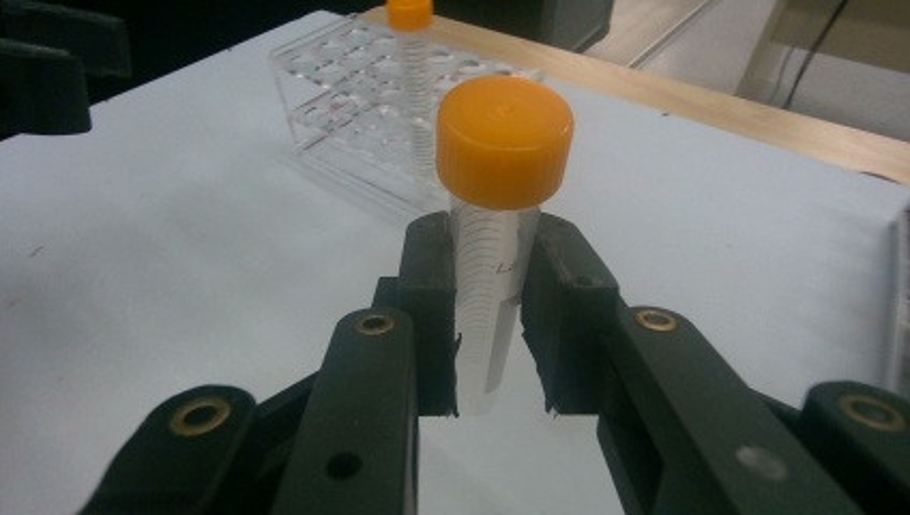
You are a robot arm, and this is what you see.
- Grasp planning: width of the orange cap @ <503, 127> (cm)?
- 1.9cm
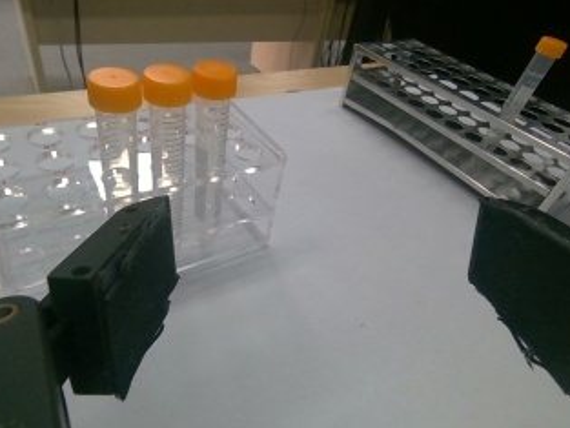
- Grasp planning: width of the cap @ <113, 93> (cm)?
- 2.0cm
